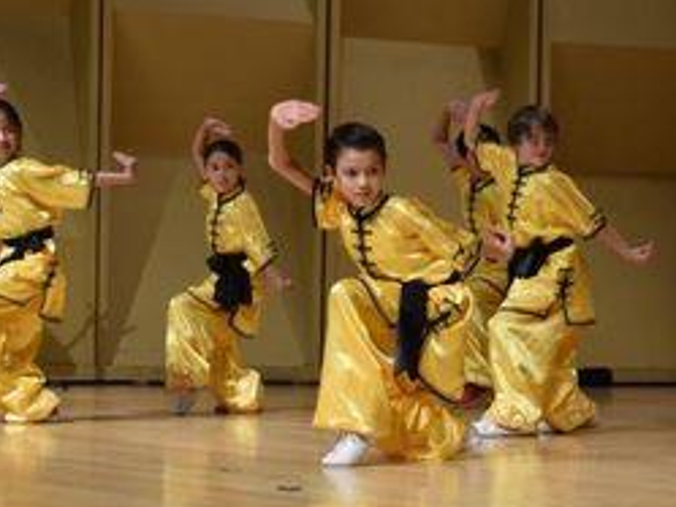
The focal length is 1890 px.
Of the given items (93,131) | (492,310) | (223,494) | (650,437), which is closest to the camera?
(223,494)

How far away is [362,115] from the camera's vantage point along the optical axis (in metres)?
11.0

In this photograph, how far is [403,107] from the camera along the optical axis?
11.2 metres

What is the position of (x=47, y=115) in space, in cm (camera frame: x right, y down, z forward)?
(-160, -76, 1041)

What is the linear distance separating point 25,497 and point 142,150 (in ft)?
20.9

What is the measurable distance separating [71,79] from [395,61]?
1.95 m

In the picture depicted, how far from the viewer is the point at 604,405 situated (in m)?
9.06

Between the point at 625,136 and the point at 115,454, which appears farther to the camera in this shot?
the point at 625,136

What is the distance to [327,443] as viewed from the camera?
21.0 feet

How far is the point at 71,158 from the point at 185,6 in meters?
1.05

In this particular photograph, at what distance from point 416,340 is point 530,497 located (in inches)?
37.3

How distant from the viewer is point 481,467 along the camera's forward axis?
5.57 meters

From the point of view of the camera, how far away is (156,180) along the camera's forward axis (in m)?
10.7

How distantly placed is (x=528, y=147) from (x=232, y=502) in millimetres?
2862

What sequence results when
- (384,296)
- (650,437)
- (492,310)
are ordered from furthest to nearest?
(492,310)
(650,437)
(384,296)

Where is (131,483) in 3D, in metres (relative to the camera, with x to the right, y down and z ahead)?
(-0.53, 0.59, 4.84)

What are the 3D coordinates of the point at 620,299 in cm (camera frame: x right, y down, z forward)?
(173, 28, 1154)

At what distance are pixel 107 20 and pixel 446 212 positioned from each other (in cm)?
236

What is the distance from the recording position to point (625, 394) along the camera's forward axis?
1012 centimetres

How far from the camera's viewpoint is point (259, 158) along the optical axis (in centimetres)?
1088

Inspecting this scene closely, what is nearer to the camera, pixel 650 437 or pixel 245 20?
pixel 650 437

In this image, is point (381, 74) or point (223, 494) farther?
point (381, 74)

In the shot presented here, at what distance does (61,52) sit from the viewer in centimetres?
1052
